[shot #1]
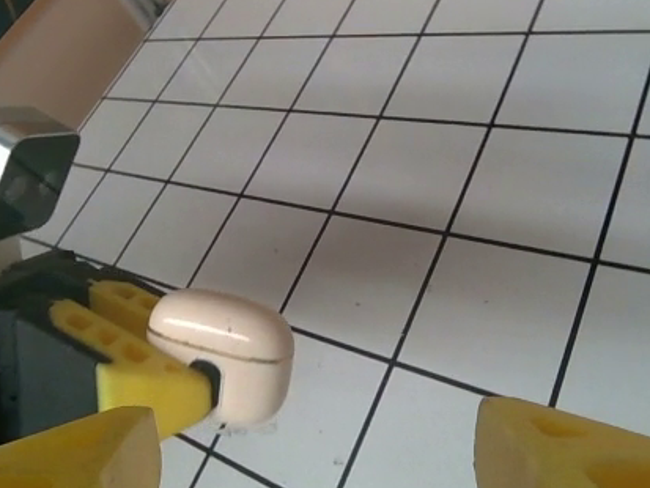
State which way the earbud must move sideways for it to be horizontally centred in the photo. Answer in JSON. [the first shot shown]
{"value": "right"}

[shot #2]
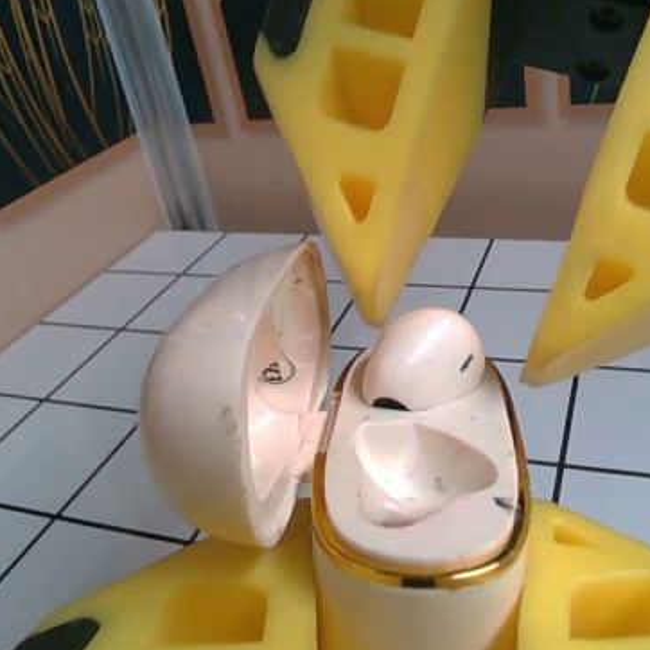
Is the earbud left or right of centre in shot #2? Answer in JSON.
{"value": "right"}

